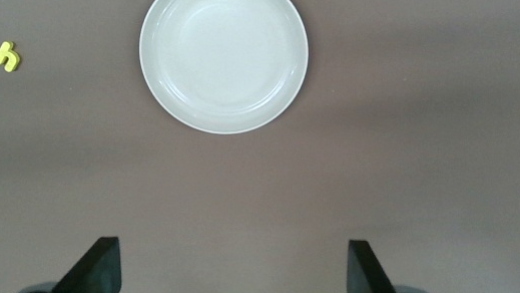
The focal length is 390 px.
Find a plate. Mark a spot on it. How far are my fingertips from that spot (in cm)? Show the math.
Where the fingertips would meet: at (237, 248), depth ≈ 16.4 cm
Plate: at (223, 39), depth ≈ 47.0 cm
Ahead = object depth - fingertip depth = 47.0 - 16.4 = 30.6 cm
Right of the fingertips ≈ -3.7 cm
Down from the fingertips ≈ -14.1 cm
Straight-line distance = sqrt(ahead^2 + right^2 + down^2) = sqrt(30.6^2 + (-3.7)^2 + (-14.1)^2) = 33.9 cm
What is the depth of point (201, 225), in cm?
56.2
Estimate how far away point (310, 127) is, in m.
0.51
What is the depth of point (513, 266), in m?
0.60
